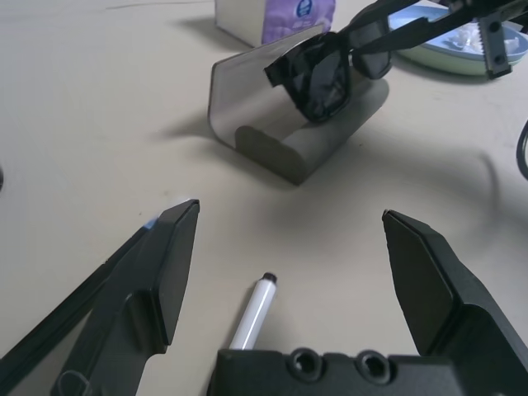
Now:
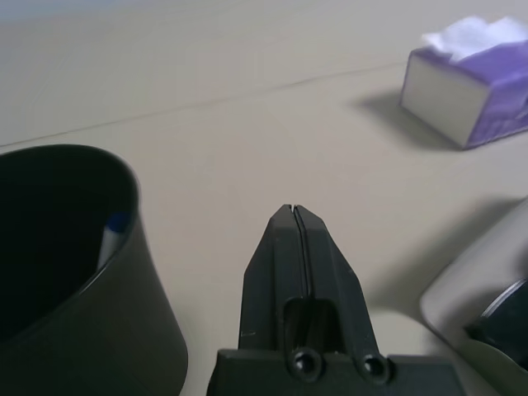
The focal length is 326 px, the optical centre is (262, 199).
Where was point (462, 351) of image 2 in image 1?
[238, 147]
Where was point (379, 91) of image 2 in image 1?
[200, 16]
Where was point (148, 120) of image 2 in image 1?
out of view
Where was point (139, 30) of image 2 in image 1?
out of view
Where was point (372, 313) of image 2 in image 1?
[177, 138]
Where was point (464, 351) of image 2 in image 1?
[239, 146]
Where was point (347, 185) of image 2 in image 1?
[165, 71]
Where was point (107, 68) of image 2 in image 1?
out of view
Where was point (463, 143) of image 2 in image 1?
[258, 46]
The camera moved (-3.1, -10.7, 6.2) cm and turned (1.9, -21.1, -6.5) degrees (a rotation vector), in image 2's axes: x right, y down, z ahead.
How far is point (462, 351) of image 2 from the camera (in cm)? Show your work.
Same point in image 1: (238, 147)
Lens distortion: small
With the camera's turn undone = (238, 147) rotated by (-1.9, 21.1, 6.5) degrees = (366, 161)
Shift in y = 161 - 351 = -190 px
Pixels from centre = 161 - 199 = -38 px
Depth = (focal length · move down - pixels from centre · move ahead) / shift = (326 · (-10.7) - (-38) · 6.2) / (-190) = (-3488.2 - (-235.6)) / (-190) = -3252.6 / (-190) = 17.1 cm
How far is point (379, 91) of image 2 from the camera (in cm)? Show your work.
Same point in image 1: (200, 16)
Lens distortion: small
With the camera's turn undone = (200, 16) rotated by (-1.9, 21.1, 6.5) degrees = (342, 29)
Shift in y = 29 - 91 = -62 px
Pixels from centre = 29 - 199 = -170 px
Depth = (focal length · move down - pixels from centre · move ahead) / shift = (326 · (-10.7) - (-170) · 6.2) / (-62) = (-3488.2 - (-1054)) / (-62) = -2434.2 / (-62) = 39.3 cm
